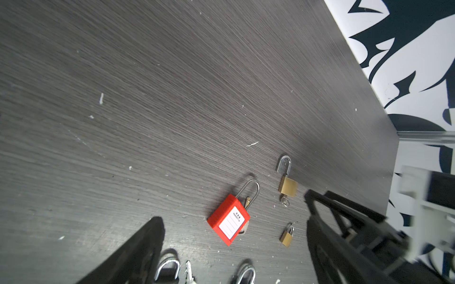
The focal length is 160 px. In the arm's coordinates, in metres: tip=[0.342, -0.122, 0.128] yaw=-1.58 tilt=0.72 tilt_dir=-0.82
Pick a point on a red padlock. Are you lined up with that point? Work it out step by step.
Red padlock: pixel (229, 219)
Going straight down, the gripper lands at: (180, 181)
Offset right in the image ~ 0.056 m
Offset up in the image ~ -0.049 m
Image right, in the arm's axes = (cos(yaw), sin(yaw)) = (cos(-1.58), sin(-1.58)) = (-0.009, -1.000)
Image up, in the arm's axes = (-sin(yaw), cos(yaw)) = (1.000, -0.009)
Move = offset right * image right + offset up * image up = 0.056 * (-0.009, -1.000) + (-0.049) * (1.000, -0.009) = (-0.050, -0.056) m
Goal = tip + move = (0.342, -0.122) + (-0.050, -0.056) = (0.292, -0.178) m
Distance to move = sqrt((-0.050)**2 + (-0.056)**2) = 0.075 m
Lined up (within 0.02 m)? 0.075 >= 0.02, so no
